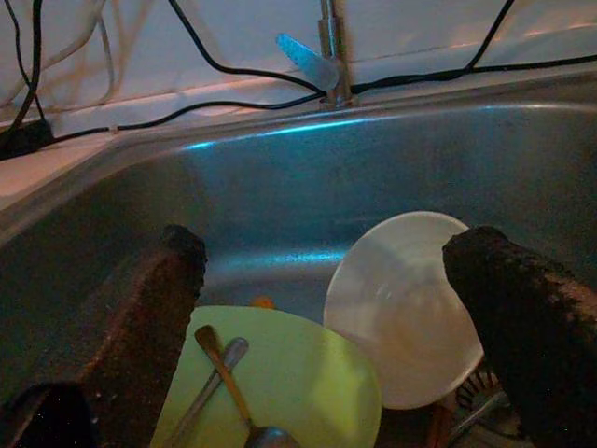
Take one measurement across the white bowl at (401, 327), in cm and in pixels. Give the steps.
True size ≈ 15.5 cm
Endpoints: (388, 220), (412, 408)
Size in the image = √((412 - 388)² + (408 - 220)²) = 190 px
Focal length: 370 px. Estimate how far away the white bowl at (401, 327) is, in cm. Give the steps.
Depth = focal length · true size / size in the image = 370 · 15.5 / 190 = 30.2 cm
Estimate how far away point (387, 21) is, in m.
0.41
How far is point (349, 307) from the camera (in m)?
0.35
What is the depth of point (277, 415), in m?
0.29
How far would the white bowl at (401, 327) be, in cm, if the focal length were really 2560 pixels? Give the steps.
Depth = focal length · true size / size in the image = 2560 · 15.5 / 190 = 208.8 cm
